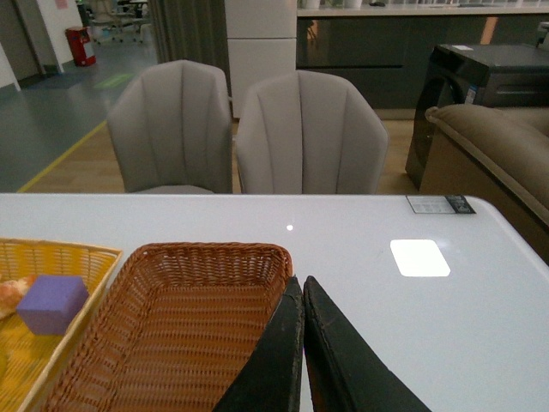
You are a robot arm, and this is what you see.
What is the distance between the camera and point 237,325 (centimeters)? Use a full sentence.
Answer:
Point 237,325 appears at a camera distance of 47.1 cm.
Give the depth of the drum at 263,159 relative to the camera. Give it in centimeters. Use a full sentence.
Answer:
I can't find the drum in this picture.
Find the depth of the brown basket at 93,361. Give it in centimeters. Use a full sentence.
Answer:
By my estimate, the brown basket at 93,361 is 39.1 cm from the camera.
